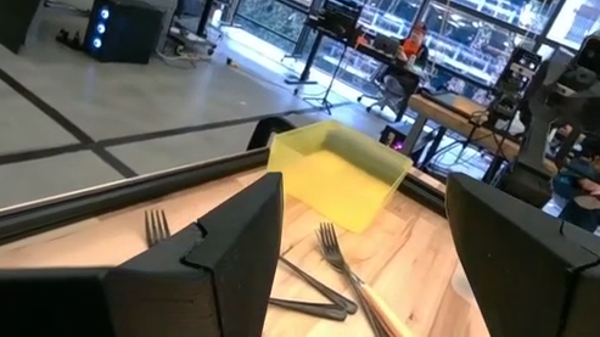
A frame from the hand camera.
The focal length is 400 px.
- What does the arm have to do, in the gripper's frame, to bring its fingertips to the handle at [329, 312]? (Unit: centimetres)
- left 1.1 cm, down 25.3 cm, forward 20.4 cm
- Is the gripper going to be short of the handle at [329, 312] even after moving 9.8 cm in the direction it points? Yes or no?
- yes
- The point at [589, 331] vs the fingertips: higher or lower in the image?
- lower
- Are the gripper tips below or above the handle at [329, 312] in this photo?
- above
